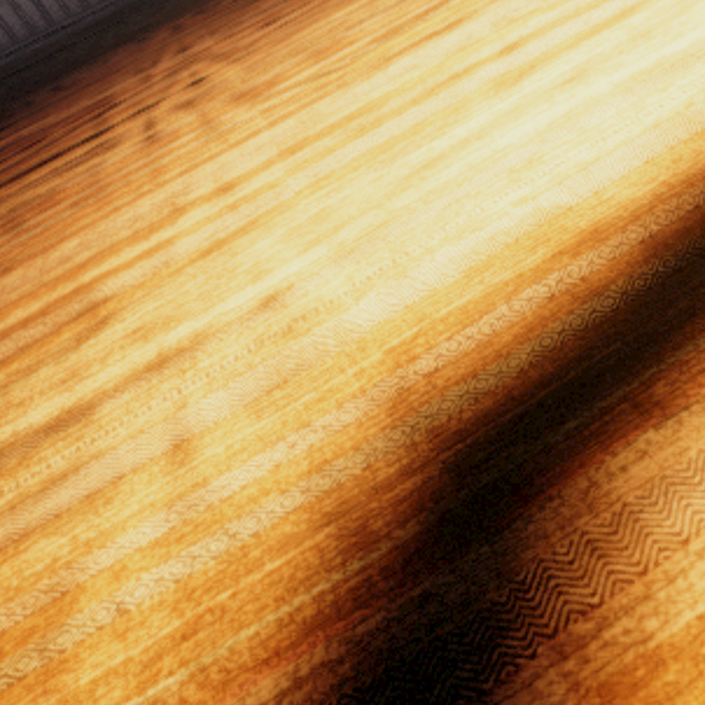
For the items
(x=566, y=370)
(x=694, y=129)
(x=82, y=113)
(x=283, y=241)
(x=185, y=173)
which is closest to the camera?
(x=566, y=370)

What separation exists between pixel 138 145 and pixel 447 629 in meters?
2.25

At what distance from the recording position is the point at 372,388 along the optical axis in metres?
1.21

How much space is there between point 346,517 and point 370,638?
175 millimetres

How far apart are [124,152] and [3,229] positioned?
453 millimetres

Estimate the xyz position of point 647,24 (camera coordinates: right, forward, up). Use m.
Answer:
(0.72, 1.65, 0.80)

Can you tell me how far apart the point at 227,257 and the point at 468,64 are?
0.85 meters

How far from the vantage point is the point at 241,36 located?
10.7 feet

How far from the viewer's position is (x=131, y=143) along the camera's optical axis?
2.74 meters

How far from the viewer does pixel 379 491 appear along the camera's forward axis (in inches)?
42.0

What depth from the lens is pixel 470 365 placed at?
1146 millimetres

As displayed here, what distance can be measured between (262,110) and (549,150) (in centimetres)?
123

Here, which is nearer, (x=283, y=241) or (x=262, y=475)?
(x=262, y=475)

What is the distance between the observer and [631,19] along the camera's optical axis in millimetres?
1706

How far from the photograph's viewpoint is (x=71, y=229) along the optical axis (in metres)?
2.34

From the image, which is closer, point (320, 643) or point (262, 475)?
point (320, 643)

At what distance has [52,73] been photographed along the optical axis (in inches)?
184

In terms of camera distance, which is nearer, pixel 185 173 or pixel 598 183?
pixel 598 183

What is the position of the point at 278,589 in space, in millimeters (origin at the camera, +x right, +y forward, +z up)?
(-84, 1040, -289)

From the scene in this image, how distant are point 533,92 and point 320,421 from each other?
96 cm

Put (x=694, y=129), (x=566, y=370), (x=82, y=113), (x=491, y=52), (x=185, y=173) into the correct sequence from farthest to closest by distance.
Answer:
1. (x=82, y=113)
2. (x=185, y=173)
3. (x=491, y=52)
4. (x=694, y=129)
5. (x=566, y=370)

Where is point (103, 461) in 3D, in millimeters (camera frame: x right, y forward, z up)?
(-413, 1415, -170)

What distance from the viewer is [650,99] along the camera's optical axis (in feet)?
4.67
